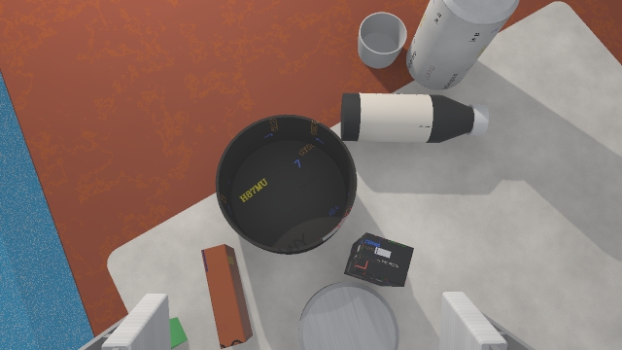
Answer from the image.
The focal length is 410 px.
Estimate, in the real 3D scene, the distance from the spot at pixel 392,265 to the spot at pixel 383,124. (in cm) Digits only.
14.1

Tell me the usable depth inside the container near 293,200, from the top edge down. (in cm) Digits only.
5.5

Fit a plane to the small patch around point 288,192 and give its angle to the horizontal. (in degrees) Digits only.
0

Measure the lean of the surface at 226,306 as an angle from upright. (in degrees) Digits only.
90

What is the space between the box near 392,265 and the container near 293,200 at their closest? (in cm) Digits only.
1.8

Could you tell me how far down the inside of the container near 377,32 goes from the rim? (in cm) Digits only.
3.0

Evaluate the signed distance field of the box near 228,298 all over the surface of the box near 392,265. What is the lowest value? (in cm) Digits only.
9.5

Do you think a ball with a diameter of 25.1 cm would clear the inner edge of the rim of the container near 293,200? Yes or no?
no

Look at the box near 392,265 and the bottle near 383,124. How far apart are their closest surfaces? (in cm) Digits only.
9.8

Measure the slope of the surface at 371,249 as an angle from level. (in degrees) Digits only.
0

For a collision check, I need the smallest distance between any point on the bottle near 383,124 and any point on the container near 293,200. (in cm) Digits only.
1.4

